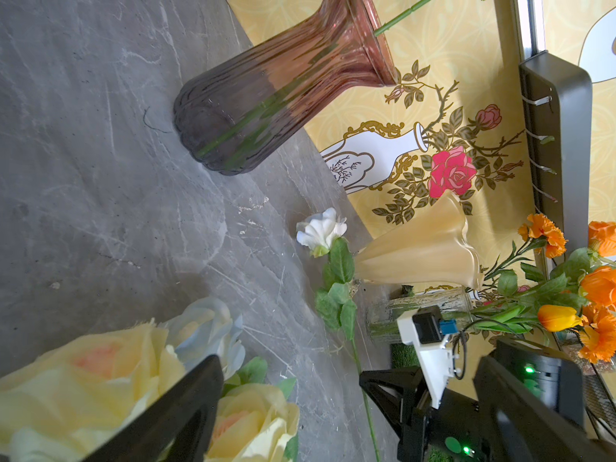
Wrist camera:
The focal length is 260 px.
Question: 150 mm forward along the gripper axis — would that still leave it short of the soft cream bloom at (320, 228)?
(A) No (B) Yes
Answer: B

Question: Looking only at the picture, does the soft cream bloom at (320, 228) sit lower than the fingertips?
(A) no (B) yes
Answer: A

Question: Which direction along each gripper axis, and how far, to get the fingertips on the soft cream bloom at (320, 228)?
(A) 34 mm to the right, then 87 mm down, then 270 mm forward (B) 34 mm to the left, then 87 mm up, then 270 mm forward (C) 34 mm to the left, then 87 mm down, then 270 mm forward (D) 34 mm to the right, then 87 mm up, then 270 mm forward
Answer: C

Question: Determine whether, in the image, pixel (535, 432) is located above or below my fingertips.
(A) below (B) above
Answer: A

